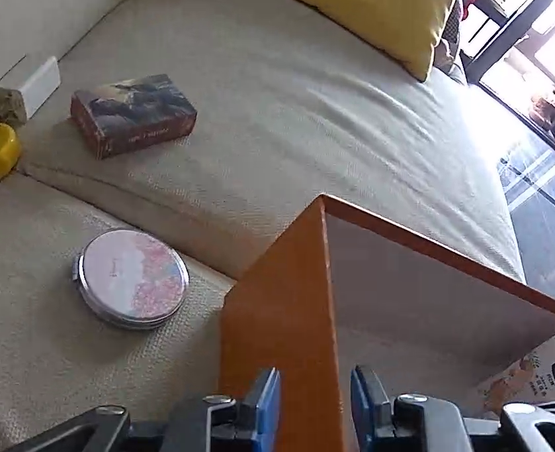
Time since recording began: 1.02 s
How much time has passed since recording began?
1.02 s have passed since recording began.

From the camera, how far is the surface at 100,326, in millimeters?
274 millimeters.

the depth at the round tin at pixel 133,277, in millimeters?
288 millimeters.

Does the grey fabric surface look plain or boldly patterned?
Plain

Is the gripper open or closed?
Open

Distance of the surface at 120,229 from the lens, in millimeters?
319 millimeters.

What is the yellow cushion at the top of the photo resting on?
The fabric-covered seat

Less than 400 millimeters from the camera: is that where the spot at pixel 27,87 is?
Yep.

